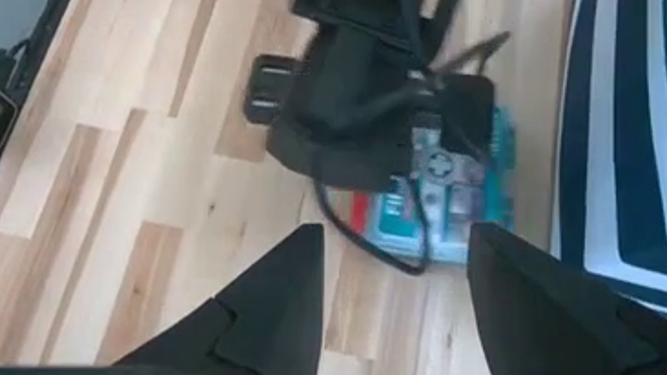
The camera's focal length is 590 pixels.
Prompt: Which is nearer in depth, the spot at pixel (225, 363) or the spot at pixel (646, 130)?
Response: spot at pixel (225, 363)

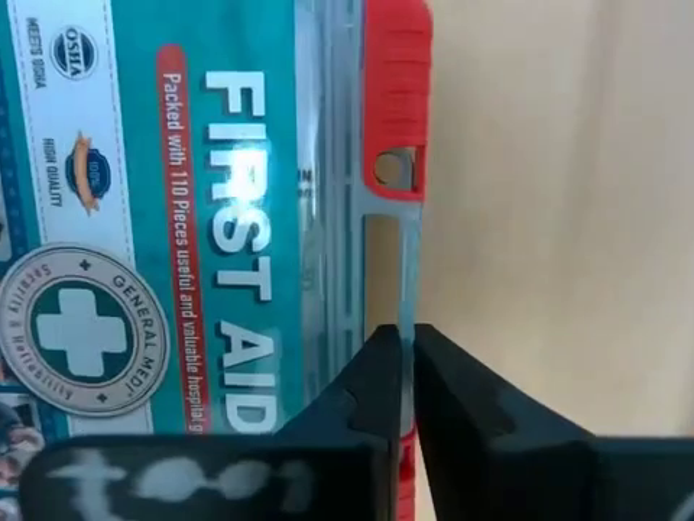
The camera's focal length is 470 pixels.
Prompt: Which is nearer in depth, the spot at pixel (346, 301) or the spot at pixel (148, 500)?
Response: spot at pixel (148, 500)

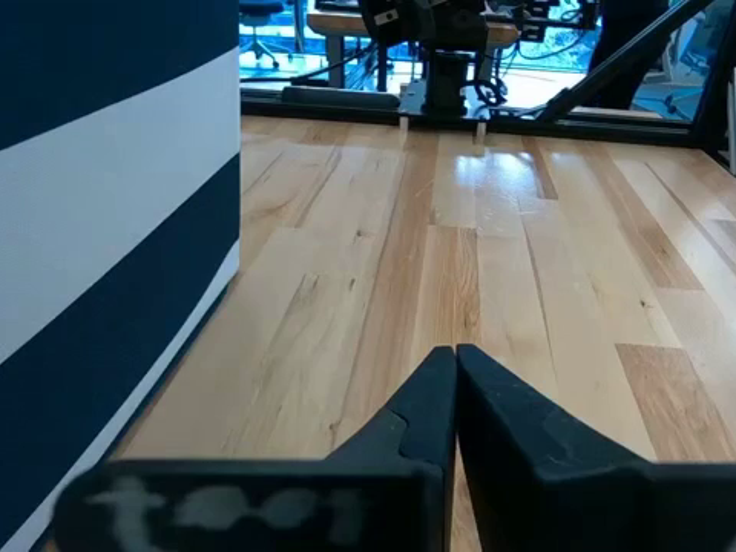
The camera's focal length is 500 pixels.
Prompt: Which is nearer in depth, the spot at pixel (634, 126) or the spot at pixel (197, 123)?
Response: spot at pixel (197, 123)

